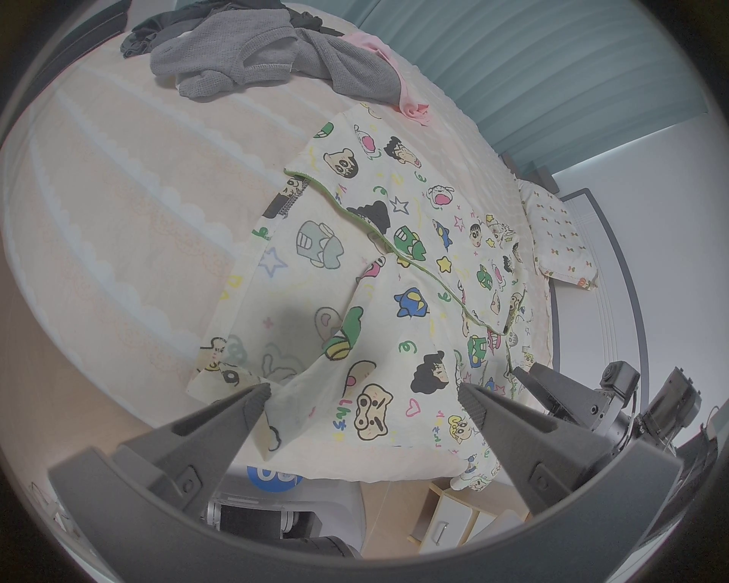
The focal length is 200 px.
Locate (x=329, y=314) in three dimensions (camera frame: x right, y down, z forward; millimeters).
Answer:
(-29, 19, 160)

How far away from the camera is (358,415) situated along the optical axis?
0.489 feet

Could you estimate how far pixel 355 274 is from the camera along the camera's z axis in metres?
0.187

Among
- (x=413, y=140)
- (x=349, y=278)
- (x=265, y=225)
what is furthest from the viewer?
(x=413, y=140)

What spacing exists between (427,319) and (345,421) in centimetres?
12.9

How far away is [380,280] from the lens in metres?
0.186

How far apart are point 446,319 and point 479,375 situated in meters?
0.130

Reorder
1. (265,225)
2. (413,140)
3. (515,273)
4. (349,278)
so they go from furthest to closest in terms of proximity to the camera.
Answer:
(515,273), (413,140), (349,278), (265,225)

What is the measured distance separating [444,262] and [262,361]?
0.751 ft

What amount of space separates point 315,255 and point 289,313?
55mm

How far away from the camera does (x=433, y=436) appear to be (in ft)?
0.617

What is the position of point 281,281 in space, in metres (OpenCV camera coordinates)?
(-0.064, -0.008, 0.145)

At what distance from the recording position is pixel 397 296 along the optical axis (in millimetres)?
191

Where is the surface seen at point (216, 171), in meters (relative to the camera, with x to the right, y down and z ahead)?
(-0.130, -0.106, 0.130)

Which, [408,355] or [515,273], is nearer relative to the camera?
[408,355]

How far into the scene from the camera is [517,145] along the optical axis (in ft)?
3.331

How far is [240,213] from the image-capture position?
5.41 inches

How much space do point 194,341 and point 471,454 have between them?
361 mm

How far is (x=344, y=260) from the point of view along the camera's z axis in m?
0.184

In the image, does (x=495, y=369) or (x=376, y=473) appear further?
(x=495, y=369)

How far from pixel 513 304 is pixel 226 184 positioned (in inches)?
20.31

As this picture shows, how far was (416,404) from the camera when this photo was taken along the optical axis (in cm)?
18.8

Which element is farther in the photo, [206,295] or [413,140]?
[413,140]
